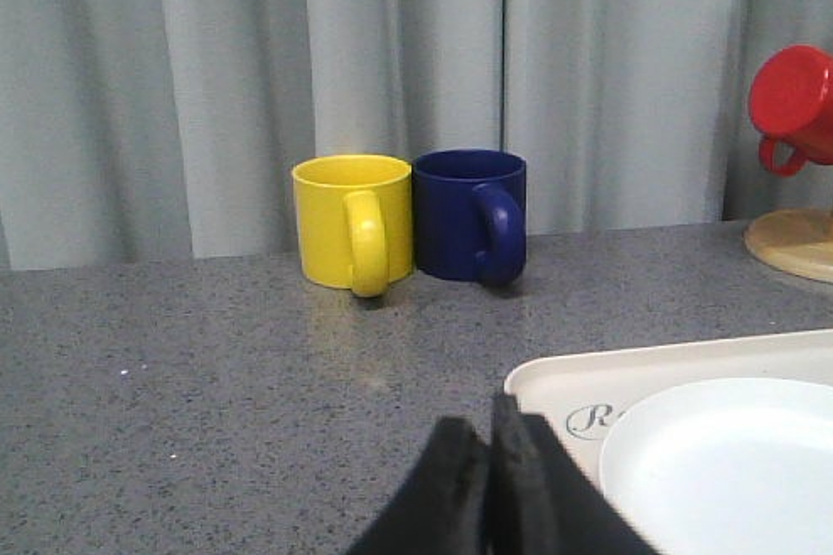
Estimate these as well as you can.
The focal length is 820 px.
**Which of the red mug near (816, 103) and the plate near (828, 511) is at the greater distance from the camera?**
The red mug.

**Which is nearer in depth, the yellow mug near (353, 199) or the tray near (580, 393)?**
The tray.

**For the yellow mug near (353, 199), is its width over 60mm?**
Yep.

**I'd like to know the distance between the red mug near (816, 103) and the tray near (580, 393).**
25.9cm.

